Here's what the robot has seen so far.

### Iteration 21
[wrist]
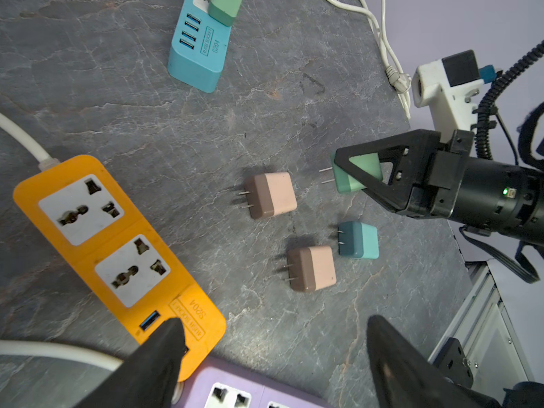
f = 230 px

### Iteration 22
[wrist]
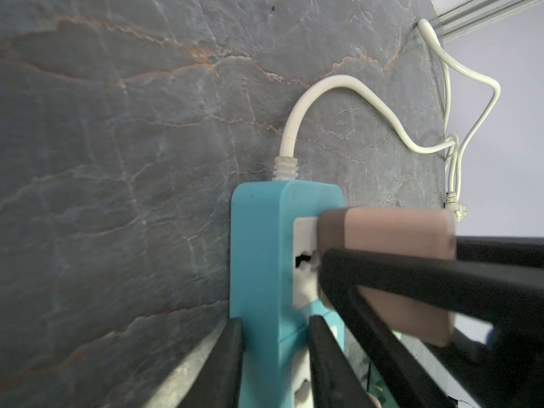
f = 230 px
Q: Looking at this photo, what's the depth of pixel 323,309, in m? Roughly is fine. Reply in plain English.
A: That's 0.10 m.
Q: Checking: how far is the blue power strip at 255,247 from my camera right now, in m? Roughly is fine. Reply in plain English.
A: 0.09 m.
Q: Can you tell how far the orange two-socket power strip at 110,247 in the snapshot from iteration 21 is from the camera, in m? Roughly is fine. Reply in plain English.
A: Its depth is about 0.15 m.
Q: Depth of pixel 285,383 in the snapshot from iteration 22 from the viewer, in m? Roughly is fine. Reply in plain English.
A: Roughly 0.09 m.
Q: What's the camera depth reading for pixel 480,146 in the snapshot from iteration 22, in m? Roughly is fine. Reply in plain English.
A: About 0.42 m.
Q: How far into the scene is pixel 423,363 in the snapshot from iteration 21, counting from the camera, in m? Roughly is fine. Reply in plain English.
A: 0.07 m, roughly.
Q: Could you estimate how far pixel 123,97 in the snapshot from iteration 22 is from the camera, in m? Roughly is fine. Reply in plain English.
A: 0.08 m or so.
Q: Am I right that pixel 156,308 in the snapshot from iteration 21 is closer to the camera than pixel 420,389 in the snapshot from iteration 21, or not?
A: no
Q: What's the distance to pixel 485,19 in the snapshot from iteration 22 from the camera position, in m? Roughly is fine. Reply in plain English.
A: Maybe 0.40 m.
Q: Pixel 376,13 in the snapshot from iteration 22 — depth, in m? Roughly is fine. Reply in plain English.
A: Approximately 0.21 m.
